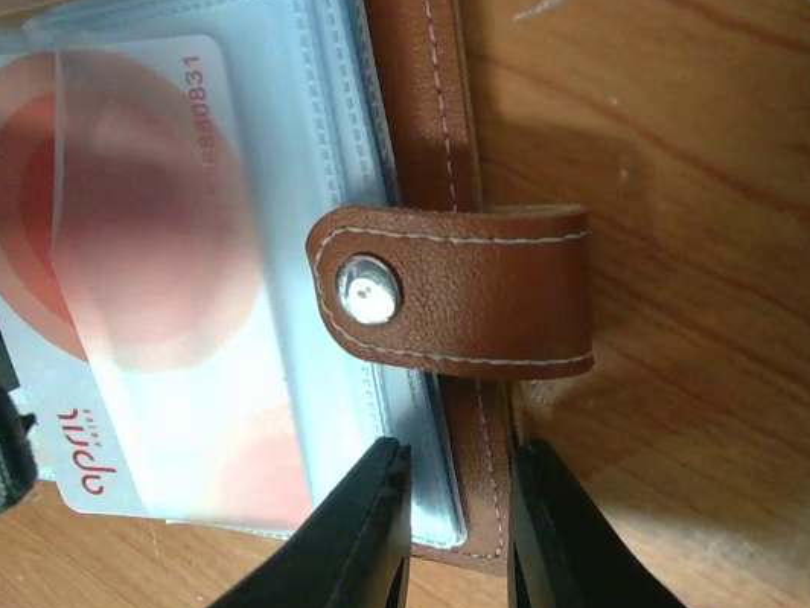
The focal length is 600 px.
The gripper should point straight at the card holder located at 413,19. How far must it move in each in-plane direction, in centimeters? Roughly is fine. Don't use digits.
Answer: Left: one centimetre; up: seven centimetres.
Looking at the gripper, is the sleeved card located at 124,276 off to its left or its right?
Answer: Left.
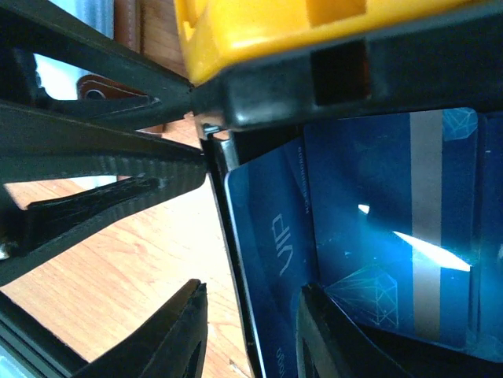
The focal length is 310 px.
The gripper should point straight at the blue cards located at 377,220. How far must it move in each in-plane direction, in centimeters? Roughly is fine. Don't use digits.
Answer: Right: four centimetres; up: one centimetre.
